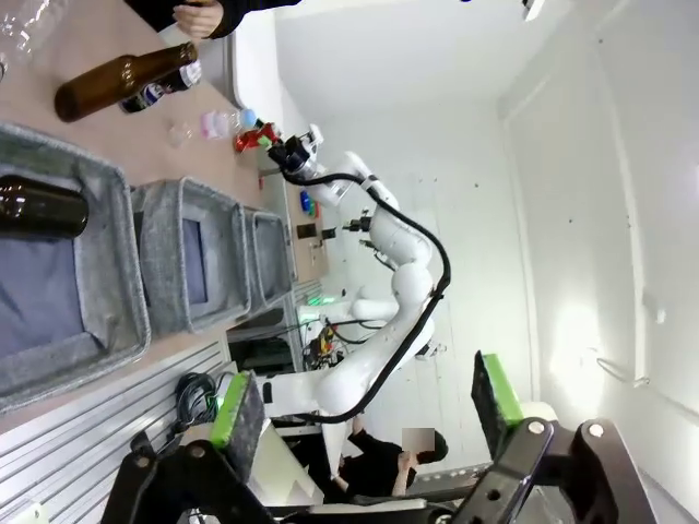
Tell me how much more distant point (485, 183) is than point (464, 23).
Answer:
166 cm.
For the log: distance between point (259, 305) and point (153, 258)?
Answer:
40 cm.
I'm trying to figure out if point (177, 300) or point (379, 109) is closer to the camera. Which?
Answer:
Point (177, 300).
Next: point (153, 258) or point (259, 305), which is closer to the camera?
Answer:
Point (153, 258).
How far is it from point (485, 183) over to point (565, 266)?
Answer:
129 cm.
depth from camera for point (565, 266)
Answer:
303 cm.
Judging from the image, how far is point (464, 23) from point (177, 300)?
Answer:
263 cm.
